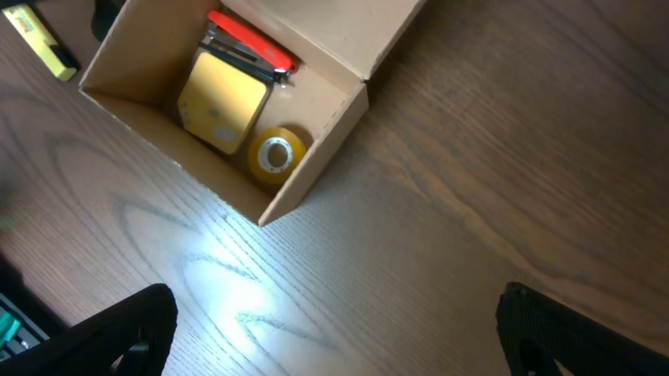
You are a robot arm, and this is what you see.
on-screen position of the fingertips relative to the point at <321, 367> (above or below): Above
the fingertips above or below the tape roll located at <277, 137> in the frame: Below
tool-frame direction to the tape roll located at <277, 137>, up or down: Down
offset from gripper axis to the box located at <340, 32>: 0.2 in right, then 2.8 in up
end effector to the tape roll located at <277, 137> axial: 9.9 in
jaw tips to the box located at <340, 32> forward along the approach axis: 7.5 in
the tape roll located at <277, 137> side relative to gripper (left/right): Left
